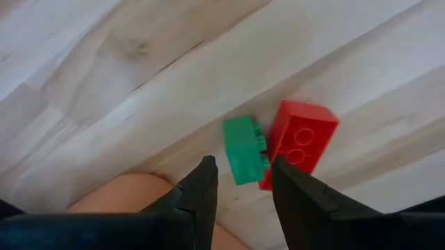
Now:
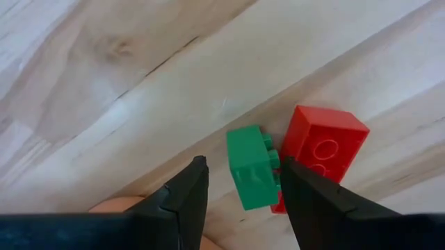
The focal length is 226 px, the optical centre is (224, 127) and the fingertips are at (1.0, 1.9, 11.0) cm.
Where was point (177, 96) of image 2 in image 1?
[184, 90]
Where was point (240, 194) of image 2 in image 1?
[233, 174]
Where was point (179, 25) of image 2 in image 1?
[189, 31]
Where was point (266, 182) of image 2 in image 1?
[255, 163]
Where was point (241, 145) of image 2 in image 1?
[235, 130]
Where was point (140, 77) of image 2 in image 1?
[154, 73]
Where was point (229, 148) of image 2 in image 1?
[226, 134]
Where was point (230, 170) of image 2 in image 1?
[226, 154]
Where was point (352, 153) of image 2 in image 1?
[326, 140]
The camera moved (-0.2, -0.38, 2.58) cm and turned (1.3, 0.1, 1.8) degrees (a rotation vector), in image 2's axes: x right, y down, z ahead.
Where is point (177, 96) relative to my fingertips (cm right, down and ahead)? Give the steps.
Same point in image 1: (184, 90)
Lens distortion: small
Corrected for the turn = (184, 90) rotated by (-1.3, -0.1, -1.8) degrees = (183, 97)
Disparity in x = 183 − 177 = 6 px, too small to triangulate
Depth ≈ 11.7 cm
Right of the camera = (x − centre x) × depth / focal length = (177 − 224) × 11.7 / 226 = -2.4 cm
Down from the camera = (y − centre y) × depth / focal length = (96 − 127) × 11.7 / 226 = -1.6 cm
Offset = (right, down, depth) − fingertips = (-2.4, -1.6, 11.7) − (1.0, 1.9, 11.0) = (-3.4, -3.5, 0.7) cm
If I closed now, would that point be between the fingertips? no
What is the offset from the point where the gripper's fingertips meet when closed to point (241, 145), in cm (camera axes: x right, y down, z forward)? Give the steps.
Same point in image 1: (235, 130)
Lens distortion: small
Corrected for the turn = (235, 130) rotated by (-1.3, -0.1, -1.8) degrees = (235, 135)
Disparity in y = 135 − 145 = -10 px
Pixels from centre = 135 − 127 = 8 px
Depth = (focal length × move down − pixels from centre × move ahead) / disparity = (226 × (-0.38) − 8 × 2.58) / (-10) = (-85.88 − 20.64) / (-10) = -106.52 / (-10) = 10.7 cm
Right of the camera = (x − centre x) × depth / focal length = (241 − 224) × 10.7 / 226 = 0.8 cm
Down from the camera = (y − centre y) × depth / focal length = (145 − 127) × 10.7 / 226 = 0.9 cm
Offset = (right, down, depth) − fingertips = (0.8, 0.9, 10.7) − (1.0, 1.9, 11.0) = (-0.2, -1.0, -0.3) cm
If I closed now, would that point be between the fingertips? maybe
